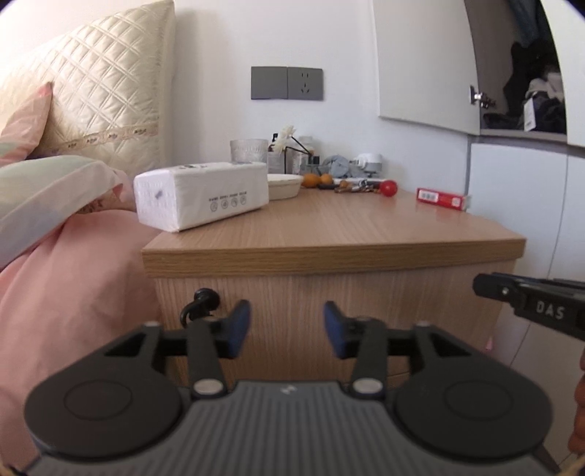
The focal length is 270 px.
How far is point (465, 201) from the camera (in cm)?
34.9
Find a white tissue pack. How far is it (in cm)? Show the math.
Location: (202, 194)
Endpoints: (198, 163), (206, 224)
Size in the image = √((206 - 198)² + (224 - 163)²) = 62 px
Actual size ≈ 5.9 cm
Depth = focal length · actual size / size in the image = 270 · 5.9 / 62 = 25.7 cm
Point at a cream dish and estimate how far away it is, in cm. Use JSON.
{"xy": [283, 185], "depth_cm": 39.0}
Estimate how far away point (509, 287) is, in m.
0.141
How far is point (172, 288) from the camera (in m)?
0.214
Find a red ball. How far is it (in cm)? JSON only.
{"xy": [388, 187], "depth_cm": 43.4}
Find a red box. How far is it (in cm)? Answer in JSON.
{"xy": [442, 198], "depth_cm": 37.0}
